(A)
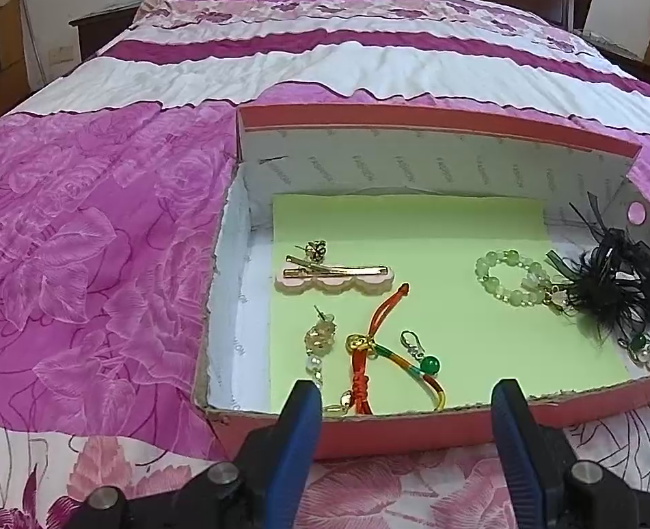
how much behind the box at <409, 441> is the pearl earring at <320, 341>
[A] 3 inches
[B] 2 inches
B
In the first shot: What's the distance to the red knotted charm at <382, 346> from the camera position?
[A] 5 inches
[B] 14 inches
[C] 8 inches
C
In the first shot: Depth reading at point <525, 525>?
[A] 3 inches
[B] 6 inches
A
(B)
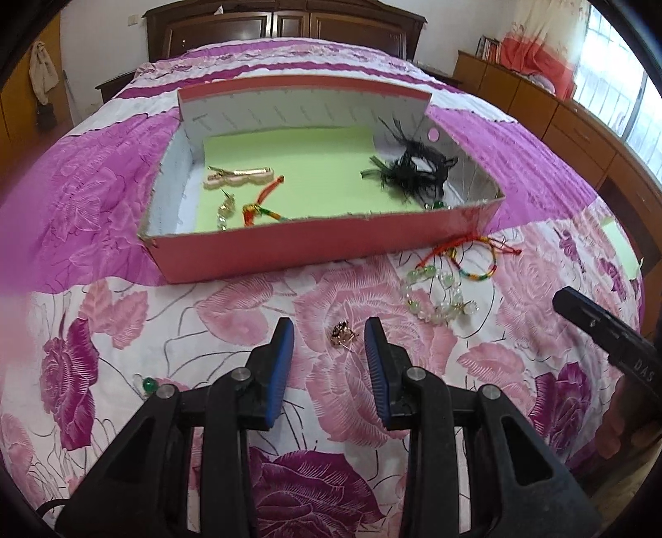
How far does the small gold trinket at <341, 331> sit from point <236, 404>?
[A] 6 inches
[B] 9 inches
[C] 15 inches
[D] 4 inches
D
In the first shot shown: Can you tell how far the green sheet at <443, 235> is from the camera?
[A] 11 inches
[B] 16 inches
A
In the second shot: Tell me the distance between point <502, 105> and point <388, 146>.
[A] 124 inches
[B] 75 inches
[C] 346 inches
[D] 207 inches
B
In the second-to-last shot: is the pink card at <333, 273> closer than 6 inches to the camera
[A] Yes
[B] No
B
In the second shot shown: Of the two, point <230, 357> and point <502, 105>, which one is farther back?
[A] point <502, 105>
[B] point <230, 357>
A
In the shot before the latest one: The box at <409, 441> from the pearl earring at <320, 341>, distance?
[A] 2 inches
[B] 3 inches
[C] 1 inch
B
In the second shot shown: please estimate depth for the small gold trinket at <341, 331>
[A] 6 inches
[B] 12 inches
A
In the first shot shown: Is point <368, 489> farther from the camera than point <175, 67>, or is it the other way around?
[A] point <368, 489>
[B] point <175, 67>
B
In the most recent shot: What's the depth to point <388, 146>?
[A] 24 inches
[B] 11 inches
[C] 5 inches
B
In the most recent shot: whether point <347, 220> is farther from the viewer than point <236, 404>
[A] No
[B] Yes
B
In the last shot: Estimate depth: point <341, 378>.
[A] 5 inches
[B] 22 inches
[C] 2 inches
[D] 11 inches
A
